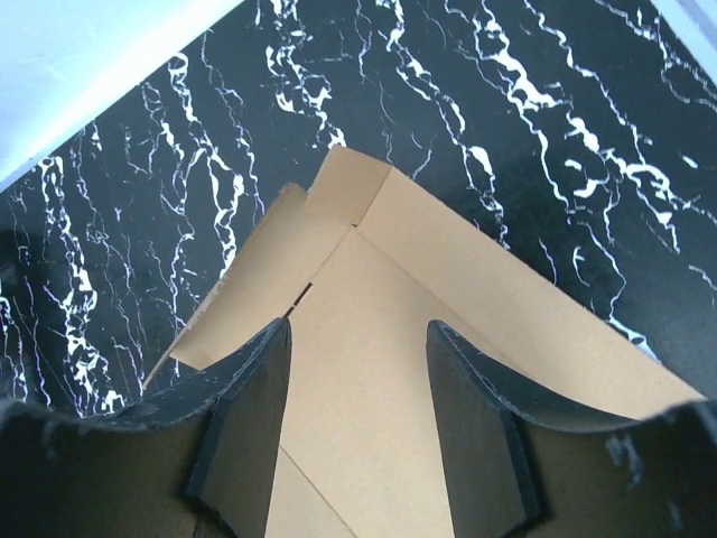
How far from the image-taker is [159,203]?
0.454 metres

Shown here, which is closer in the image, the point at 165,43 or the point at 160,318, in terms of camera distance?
the point at 160,318

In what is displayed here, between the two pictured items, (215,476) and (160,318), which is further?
(160,318)

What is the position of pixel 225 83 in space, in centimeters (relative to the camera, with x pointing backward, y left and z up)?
(-44.1, 13.9, 19.3)

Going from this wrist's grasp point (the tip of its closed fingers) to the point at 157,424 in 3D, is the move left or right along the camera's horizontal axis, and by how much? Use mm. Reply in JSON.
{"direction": "left", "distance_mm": 29}

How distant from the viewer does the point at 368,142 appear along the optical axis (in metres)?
0.373

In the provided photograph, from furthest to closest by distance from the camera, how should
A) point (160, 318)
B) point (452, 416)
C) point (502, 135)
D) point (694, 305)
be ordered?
point (160, 318) > point (502, 135) > point (694, 305) > point (452, 416)

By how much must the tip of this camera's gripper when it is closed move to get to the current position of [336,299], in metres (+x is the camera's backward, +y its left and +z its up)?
(-0.215, 0.020, -0.002)

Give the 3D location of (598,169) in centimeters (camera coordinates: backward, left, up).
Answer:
(-30.3, -16.4, 7.2)

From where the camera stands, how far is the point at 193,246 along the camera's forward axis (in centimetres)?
42.9

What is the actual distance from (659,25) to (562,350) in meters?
0.235

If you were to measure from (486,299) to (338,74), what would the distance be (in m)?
0.239

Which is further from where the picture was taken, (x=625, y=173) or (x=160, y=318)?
(x=160, y=318)

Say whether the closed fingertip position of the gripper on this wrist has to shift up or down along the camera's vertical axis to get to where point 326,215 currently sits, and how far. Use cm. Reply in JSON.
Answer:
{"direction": "up", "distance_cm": 6.6}

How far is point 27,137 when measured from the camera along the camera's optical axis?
0.533m

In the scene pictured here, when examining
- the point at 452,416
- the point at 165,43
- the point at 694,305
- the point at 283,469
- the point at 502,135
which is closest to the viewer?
the point at 452,416

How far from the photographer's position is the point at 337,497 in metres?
0.342

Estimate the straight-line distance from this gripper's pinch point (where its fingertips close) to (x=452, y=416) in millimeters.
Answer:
49

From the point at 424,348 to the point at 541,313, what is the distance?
0.088m

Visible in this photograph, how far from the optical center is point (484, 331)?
1.042 feet

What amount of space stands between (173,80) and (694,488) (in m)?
0.543

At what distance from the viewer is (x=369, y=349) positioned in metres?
0.348

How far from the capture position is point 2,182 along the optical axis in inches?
22.06

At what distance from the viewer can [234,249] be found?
41.0 centimetres

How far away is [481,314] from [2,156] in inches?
24.03

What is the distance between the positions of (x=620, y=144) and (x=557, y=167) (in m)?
0.042

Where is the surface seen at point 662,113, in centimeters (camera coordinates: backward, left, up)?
(-29.3, -20.2, 10.8)
